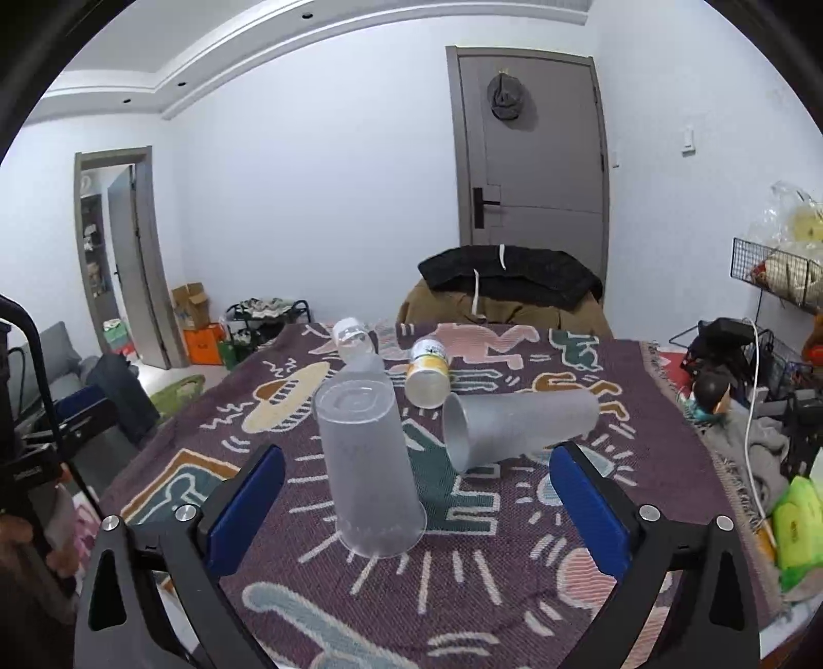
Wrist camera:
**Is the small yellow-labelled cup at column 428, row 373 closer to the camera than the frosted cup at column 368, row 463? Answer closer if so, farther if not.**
farther

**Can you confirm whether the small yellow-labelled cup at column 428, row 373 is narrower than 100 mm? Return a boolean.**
true

